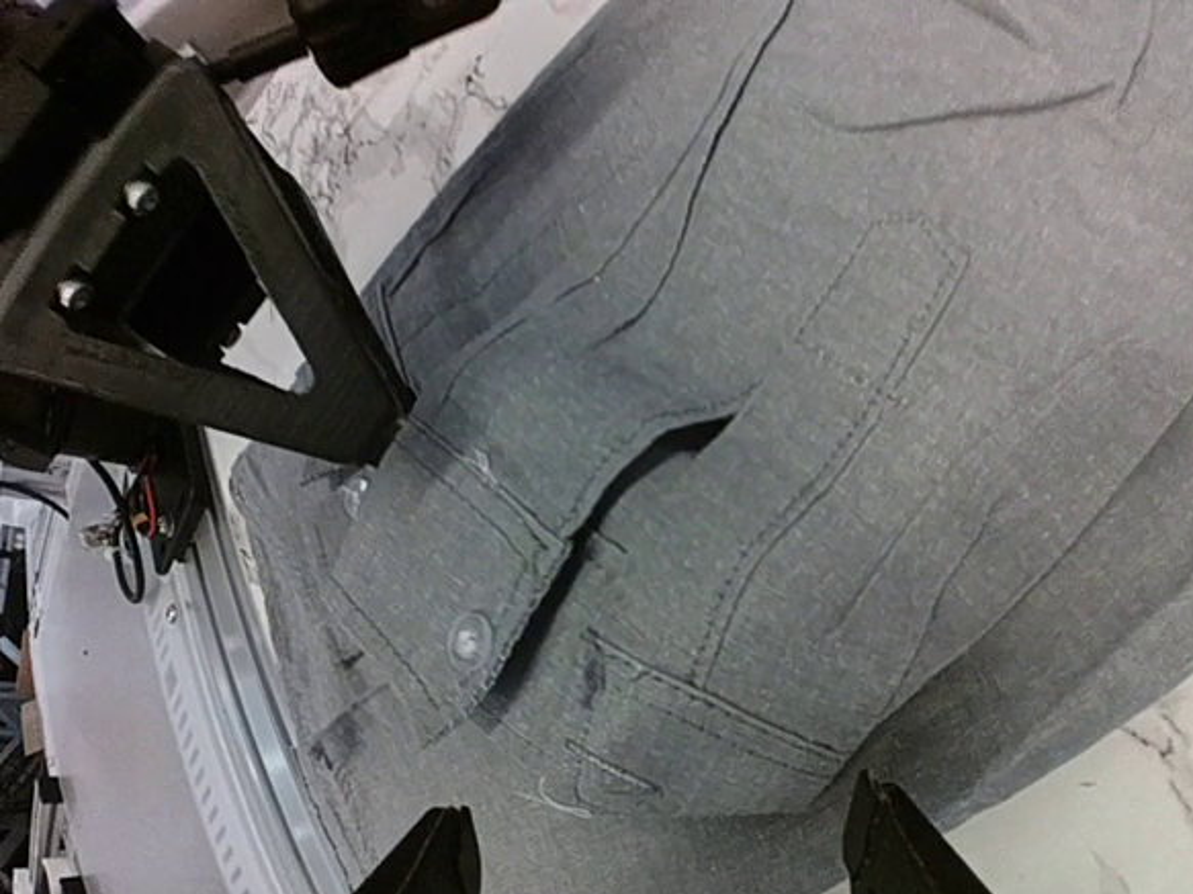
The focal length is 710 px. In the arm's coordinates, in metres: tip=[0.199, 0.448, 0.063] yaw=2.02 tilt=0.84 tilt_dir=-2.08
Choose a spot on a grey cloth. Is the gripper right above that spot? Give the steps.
Grey cloth: pixel (848, 342)
Spot straight below the gripper: (731, 801)
Offset right in the picture ≈ 0.023 m
Offset up in the picture ≈ 0.084 m
Picture right, in the arm's axes = (cos(yaw), sin(yaw)) = (cos(2.02), sin(2.02)) = (-0.434, 0.901)
Picture up, in the arm's axes = (-sin(yaw), cos(yaw)) = (-0.901, -0.434)
Move = offset right * picture right + offset up * picture up = 0.023 * (-0.434, 0.901) + 0.084 * (-0.901, -0.434) = (-0.086, -0.016) m
Target = tip + move = (0.199, 0.448) + (-0.086, -0.016) = (0.113, 0.432) m
Length of the move = sqrt((-0.086)^2 + (-0.016)^2) = 0.087 m
Lined up (within 0.02 m)? 0.087 >= 0.02, so no
